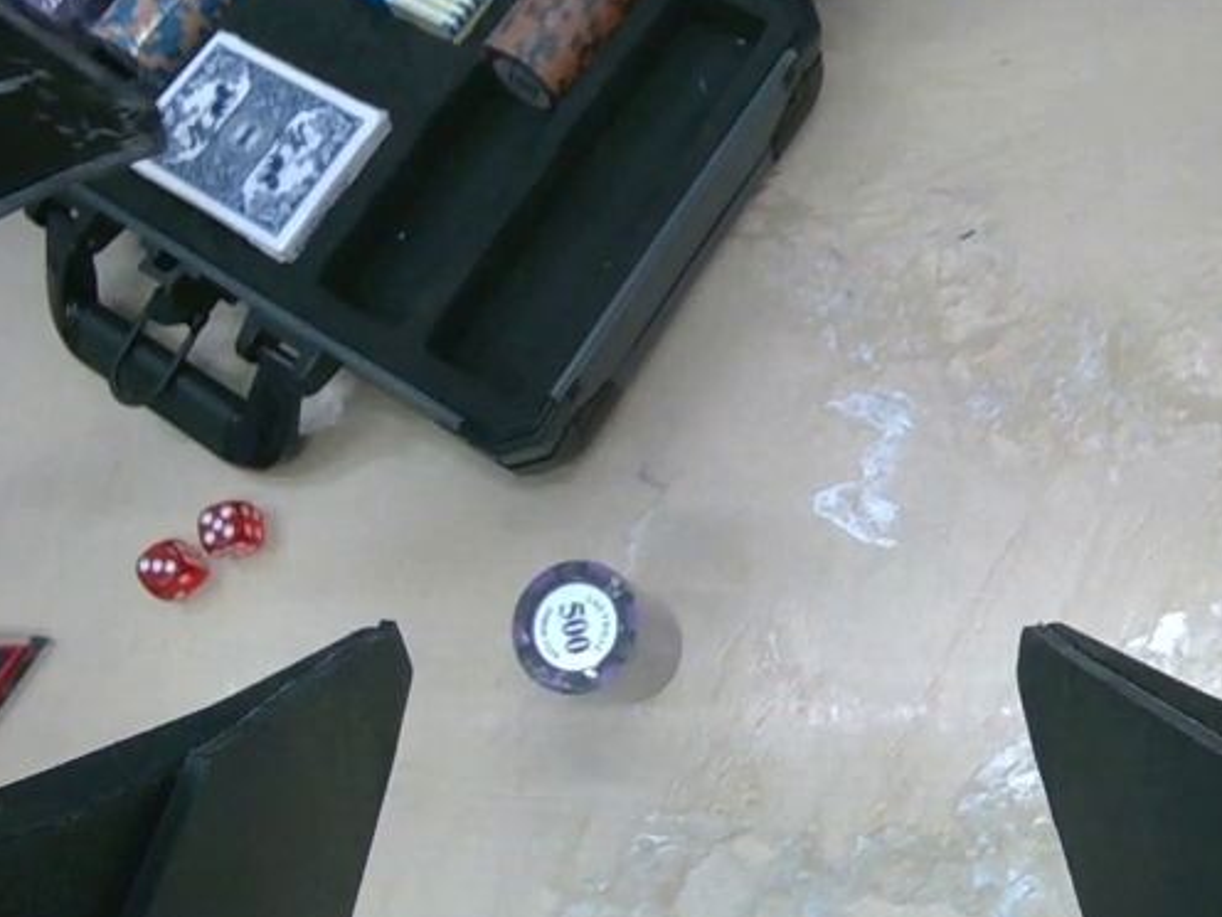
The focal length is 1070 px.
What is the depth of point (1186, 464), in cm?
38.1
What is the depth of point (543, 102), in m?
0.41
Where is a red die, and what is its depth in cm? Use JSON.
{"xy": [235, 523], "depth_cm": 40.2}
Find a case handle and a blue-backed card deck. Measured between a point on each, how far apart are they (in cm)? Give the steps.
Case handle: at (242, 425), depth ≈ 40.8 cm
Blue-backed card deck: at (269, 134), depth ≈ 40.8 cm
Difference across the image ≈ 11.2 cm
Depth difference = 40.8 - 40.8 = 0.0 cm
Distance = √(difference across the image² + depth difference²) = √(11.2² + 0.0²) = 11.2 cm
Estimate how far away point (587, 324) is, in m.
0.37
